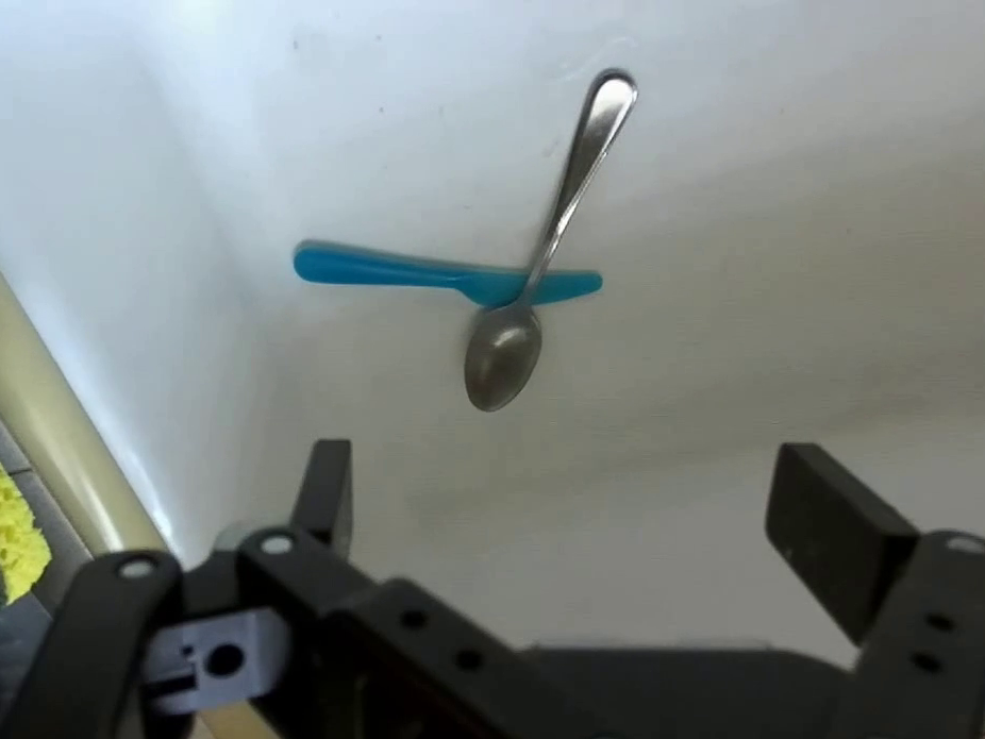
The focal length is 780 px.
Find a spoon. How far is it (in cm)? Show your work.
Position in the image: (505, 341)
Edge pixels: (479, 409), (619, 71)
Size in the image = √((619 - 479)² + (409 - 71)²) = 366 px
Physical size ≈ 20.2 cm
Distance from the camera = focal length · physical size / size in the image = 780 · 20.2 / 366 = 43.0 cm
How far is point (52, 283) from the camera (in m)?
0.305
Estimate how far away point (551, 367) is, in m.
0.475
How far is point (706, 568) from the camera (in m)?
0.546
